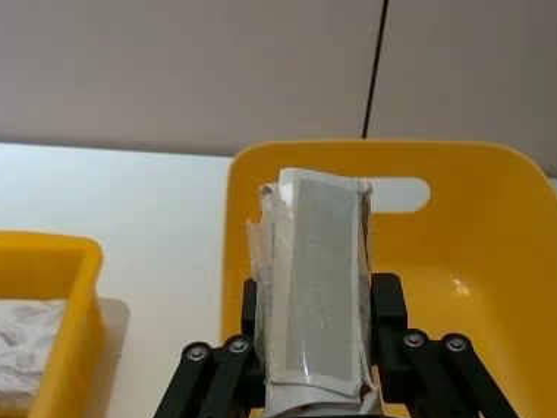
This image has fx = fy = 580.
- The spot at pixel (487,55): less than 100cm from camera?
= yes
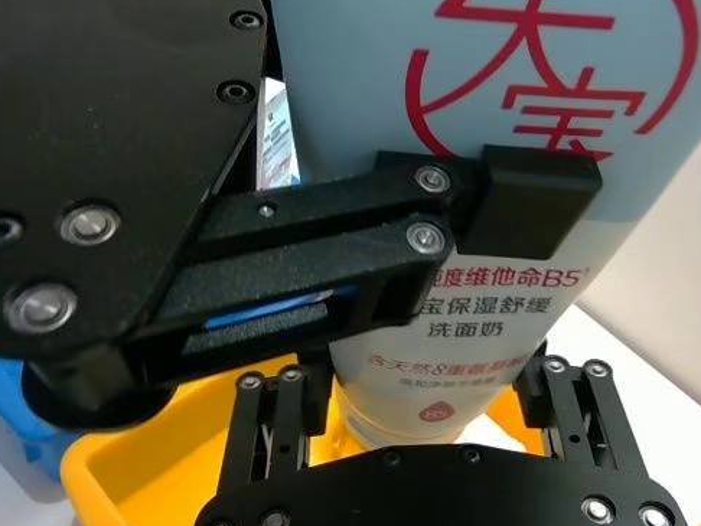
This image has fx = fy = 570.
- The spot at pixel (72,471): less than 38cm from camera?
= yes
